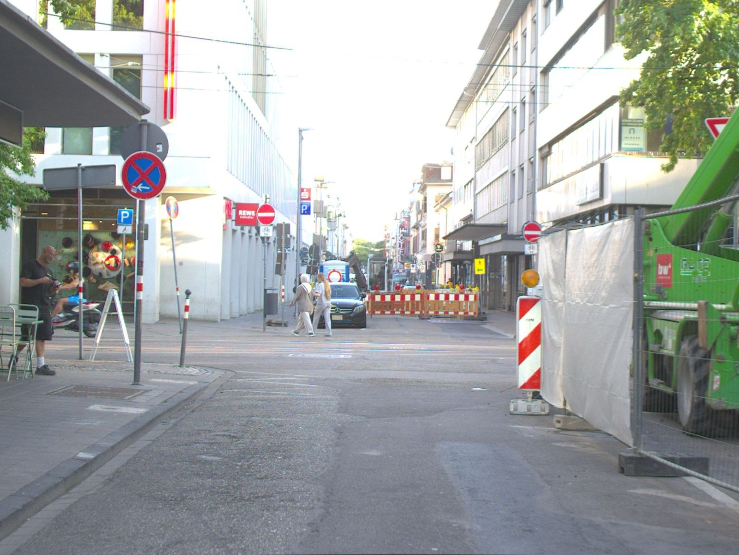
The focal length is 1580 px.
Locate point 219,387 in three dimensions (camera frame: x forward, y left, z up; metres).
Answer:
(20.78, 1.97, -1.43)

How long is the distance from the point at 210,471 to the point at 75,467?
41.9 inches

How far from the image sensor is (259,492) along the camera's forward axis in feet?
36.3

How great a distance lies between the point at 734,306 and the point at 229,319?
3165cm

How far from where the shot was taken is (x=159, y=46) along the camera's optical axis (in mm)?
44306

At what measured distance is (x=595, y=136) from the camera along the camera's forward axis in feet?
171

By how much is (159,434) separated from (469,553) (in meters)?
7.14

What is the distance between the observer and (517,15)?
72.5 meters

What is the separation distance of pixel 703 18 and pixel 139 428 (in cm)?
2531

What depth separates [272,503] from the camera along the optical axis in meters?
10.6

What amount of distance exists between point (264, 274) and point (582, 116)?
15.7 meters

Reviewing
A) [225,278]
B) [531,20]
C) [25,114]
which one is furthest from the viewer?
[531,20]

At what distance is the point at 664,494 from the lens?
11.1m

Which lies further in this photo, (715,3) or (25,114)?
(715,3)

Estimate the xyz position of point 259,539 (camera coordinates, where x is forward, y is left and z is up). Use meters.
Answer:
(8.98, 0.62, -1.48)

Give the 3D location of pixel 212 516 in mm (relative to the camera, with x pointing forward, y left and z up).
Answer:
(9910, 979, -1484)

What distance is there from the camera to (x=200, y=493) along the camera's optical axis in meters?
11.0

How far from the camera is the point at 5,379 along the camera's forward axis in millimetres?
16801

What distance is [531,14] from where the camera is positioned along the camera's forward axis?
72135mm

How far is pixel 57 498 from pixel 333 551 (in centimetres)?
255

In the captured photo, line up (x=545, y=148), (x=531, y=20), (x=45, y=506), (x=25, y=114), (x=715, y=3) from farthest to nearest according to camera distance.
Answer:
(x=531, y=20) > (x=545, y=148) > (x=715, y=3) > (x=25, y=114) > (x=45, y=506)

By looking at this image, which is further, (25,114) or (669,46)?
(669,46)

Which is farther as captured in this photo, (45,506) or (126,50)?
(126,50)
